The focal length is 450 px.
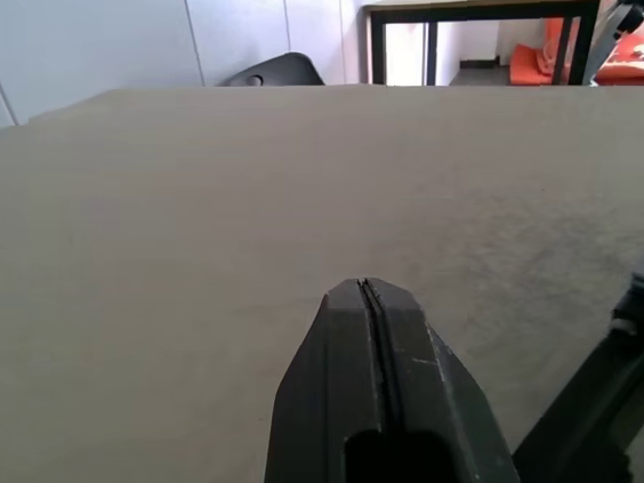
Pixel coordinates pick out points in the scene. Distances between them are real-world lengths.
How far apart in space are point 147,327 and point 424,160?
0.775 ft

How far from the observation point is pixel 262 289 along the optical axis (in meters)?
0.218

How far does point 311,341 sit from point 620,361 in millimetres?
84

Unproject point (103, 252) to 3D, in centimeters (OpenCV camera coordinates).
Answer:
(-12.9, 0.7, 26.2)

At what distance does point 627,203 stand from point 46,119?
64.0 centimetres

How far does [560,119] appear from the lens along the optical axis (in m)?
0.413

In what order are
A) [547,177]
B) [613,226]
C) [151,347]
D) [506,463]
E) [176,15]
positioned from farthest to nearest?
[176,15], [547,177], [613,226], [151,347], [506,463]

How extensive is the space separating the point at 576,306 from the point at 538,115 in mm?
294

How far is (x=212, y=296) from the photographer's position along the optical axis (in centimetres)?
21.6

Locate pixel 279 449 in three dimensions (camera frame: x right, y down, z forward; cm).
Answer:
(-0.6, 2.9, 6.1)

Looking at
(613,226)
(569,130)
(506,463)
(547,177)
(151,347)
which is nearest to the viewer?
(506,463)

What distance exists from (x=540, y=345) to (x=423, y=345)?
123 mm

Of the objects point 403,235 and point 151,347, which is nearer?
point 151,347

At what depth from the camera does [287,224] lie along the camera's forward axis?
0.273m

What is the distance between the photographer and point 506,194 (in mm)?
284

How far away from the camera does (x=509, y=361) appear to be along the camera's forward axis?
0.165 metres

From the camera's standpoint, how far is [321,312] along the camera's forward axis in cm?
8.3

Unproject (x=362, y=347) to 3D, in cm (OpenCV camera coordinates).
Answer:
(0.6, 1.7, 7.0)

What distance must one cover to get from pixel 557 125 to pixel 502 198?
17.0 cm

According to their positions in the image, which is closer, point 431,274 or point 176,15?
point 431,274

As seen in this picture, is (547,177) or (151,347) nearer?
(151,347)

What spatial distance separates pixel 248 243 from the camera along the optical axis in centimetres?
25.6

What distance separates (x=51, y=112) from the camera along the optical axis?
60.6cm
